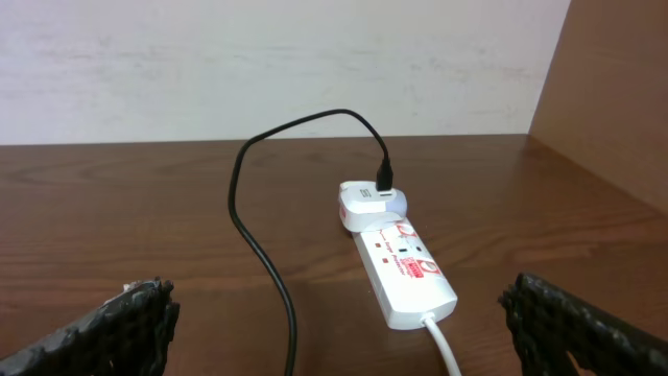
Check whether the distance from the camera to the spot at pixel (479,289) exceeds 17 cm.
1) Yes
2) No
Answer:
1) Yes
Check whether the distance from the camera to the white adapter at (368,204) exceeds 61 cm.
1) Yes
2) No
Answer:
2) No
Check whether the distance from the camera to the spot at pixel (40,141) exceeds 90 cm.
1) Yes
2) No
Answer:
2) No
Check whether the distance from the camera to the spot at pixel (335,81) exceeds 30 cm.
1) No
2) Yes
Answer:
2) Yes
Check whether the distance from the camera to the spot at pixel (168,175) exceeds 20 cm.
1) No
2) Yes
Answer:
2) Yes
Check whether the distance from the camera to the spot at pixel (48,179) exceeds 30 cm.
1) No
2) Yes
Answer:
2) Yes
